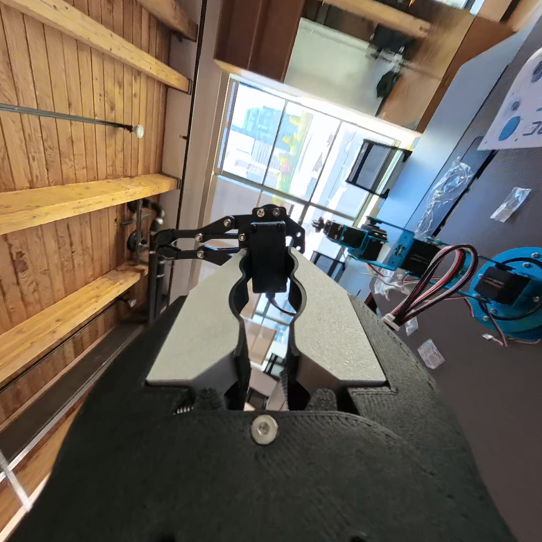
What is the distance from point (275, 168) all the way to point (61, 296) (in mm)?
3156

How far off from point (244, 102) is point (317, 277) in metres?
3.87

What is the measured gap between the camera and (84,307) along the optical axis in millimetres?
2483

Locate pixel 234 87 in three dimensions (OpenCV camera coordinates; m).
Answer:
(-0.478, -2.420, 2.997)

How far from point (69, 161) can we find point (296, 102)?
2.69 meters

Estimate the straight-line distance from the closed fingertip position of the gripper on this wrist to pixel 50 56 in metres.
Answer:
2.68

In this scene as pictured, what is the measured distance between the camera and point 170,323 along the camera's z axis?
0.08 metres

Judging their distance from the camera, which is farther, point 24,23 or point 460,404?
point 24,23

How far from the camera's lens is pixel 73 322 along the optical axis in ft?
7.63

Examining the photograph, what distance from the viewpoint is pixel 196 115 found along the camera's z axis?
3.03 meters

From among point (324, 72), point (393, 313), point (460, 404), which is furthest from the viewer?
point (324, 72)

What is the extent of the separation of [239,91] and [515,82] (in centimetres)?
343.4

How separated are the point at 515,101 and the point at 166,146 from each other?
3706 millimetres

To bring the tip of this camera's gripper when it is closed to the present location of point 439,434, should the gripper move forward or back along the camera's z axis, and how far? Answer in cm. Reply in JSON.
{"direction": "back", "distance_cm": 10.0}

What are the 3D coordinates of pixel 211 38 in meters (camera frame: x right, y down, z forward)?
(-0.683, -2.671, 2.615)

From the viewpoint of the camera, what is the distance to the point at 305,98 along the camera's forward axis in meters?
2.71

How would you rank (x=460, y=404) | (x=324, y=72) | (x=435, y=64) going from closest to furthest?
1. (x=460, y=404)
2. (x=435, y=64)
3. (x=324, y=72)

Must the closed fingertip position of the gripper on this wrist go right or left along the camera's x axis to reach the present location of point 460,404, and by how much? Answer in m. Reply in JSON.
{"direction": "right", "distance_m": 0.331}

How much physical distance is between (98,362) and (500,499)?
12.859ft

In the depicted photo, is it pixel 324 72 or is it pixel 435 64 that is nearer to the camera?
pixel 435 64

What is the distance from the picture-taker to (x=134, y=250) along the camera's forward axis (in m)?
3.37

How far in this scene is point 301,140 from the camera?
3.28m

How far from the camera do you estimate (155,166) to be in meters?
3.26

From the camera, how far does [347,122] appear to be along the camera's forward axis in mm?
3110

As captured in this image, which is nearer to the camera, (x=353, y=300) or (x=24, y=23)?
(x=353, y=300)

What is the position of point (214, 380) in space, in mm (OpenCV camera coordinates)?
(-17, 32, 68)

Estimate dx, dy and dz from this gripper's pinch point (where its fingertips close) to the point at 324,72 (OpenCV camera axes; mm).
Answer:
(640, -2356, 2565)
